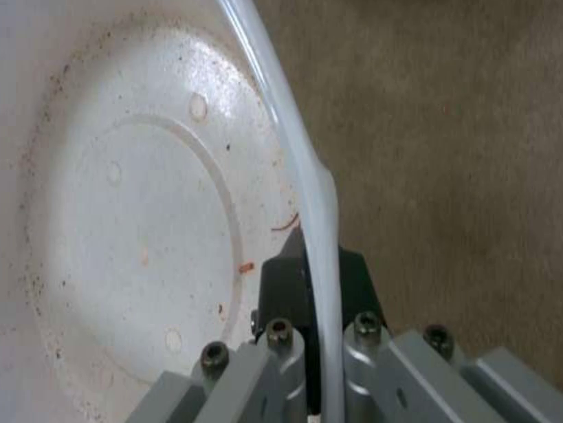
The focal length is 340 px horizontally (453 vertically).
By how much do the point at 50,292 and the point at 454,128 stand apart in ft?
2.177

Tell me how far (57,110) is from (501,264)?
724mm

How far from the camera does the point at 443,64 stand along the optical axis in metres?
0.636

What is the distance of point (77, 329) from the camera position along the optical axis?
0.204m

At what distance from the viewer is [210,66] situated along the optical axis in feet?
0.556

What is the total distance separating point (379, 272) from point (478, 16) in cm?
41.2

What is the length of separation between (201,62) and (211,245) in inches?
2.79

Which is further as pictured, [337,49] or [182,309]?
[337,49]

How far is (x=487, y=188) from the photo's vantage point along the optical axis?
63.7 cm

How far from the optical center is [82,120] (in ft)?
0.635

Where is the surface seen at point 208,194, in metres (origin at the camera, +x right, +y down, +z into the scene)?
(-0.039, -0.007, 0.178)

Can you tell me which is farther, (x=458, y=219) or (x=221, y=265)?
(x=458, y=219)

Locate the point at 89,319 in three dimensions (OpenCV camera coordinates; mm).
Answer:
(-118, 50, 203)

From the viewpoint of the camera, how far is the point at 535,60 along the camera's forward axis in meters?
0.578

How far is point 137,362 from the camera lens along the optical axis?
0.198m

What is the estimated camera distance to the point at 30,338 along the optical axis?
0.201m

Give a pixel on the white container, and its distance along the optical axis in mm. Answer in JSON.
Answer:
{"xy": [129, 212], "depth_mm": 192}

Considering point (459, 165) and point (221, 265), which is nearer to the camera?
point (221, 265)
